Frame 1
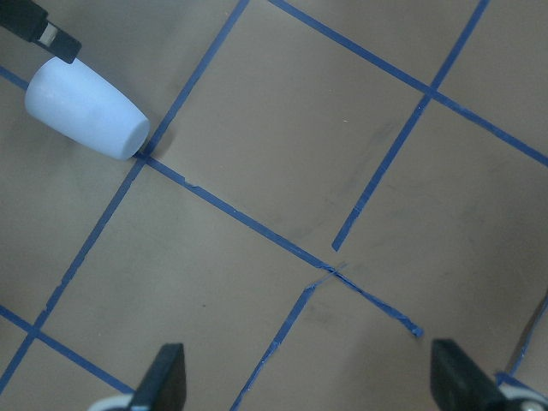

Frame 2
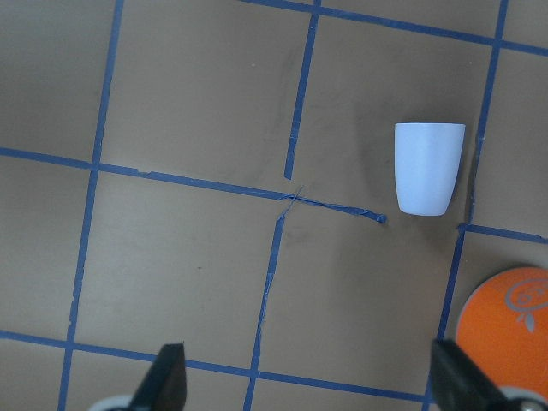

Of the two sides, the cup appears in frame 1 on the left.
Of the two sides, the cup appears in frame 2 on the right.
